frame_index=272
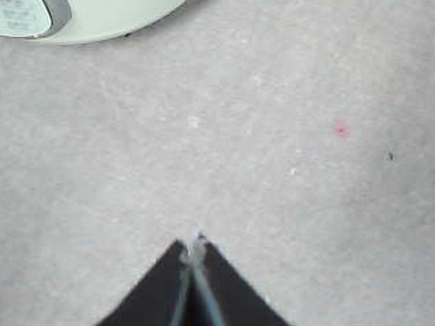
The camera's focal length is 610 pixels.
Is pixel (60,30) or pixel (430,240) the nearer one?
Pixel (60,30).
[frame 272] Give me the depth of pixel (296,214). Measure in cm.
40.2 cm.
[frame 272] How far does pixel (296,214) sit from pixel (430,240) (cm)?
8.8 cm.
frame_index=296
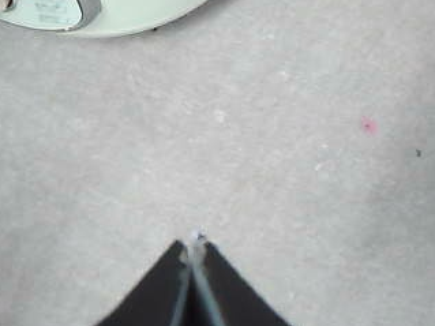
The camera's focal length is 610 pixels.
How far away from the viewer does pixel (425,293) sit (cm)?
39.3 cm.
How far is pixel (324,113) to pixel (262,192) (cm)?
7.0 cm.
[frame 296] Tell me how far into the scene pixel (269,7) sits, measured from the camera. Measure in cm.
43.0 cm.
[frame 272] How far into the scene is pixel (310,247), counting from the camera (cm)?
39.8 cm.
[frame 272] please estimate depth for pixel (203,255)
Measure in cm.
11.9 cm.
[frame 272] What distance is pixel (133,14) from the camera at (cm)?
36.9 cm.
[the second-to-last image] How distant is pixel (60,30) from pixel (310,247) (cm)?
20.4 cm.
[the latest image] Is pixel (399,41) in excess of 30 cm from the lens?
Yes.
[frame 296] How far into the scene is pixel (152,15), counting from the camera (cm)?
37.6 cm.
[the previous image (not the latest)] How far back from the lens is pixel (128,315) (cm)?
9.4 cm.
